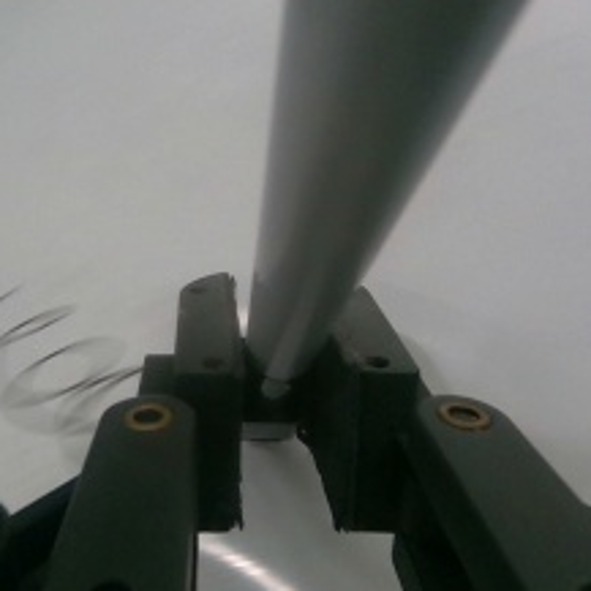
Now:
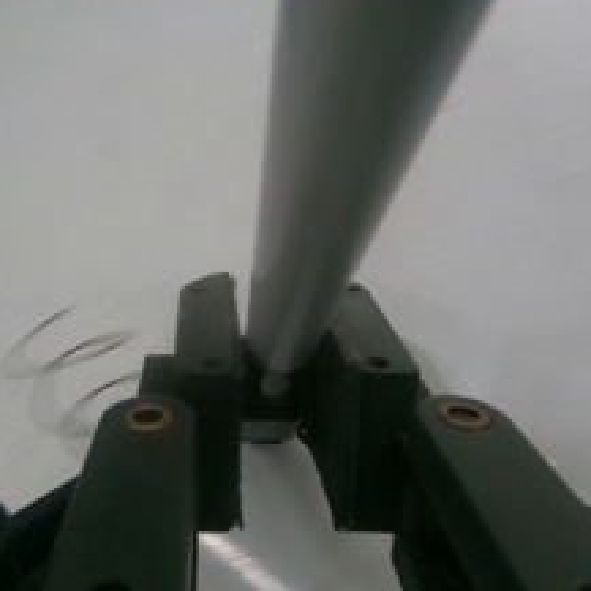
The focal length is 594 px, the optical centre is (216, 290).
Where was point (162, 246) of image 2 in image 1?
[109, 218]
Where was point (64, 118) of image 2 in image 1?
[21, 103]
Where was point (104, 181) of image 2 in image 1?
[58, 160]
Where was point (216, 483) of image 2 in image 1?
on the gripper
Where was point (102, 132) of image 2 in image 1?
[56, 114]
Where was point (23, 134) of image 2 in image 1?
out of view
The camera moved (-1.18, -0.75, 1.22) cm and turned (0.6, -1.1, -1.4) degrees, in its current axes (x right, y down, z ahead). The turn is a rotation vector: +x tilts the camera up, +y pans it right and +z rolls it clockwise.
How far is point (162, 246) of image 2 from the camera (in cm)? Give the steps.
In image 1: (109, 218)
Lens distortion: small
Without the rotation = (109, 218) rotated by (-0.6, 1.1, 1.4) degrees = (123, 222)
Parallax in x = 123 - 162 = -39 px
Pixels from centre = 123 - 216 = -93 px
Depth = (focal length × move right - pixels from centre × move ahead) / parallax = (594 × (-1.18) - (-93) × 1.22) / (-39) = (-700.92 - (-113.46)) / (-39) = -587.46 / (-39) = 15.1 cm
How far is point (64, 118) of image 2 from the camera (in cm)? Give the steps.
In image 1: (21, 103)
Lens distortion: small
Without the rotation = (21, 103) rotated by (-0.6, 1.1, 1.4) degrees = (39, 106)
Parallax in x = 39 - 64 = -25 px
Pixels from centre = 39 - 216 = -177 px
Depth = (focal length × move right - pixels from centre × move ahead) / parallax = (594 × (-1.18) - (-177) × 1.22) / (-25) = (-700.92 - (-215.94)) / (-25) = -484.98 / (-25) = 19.4 cm
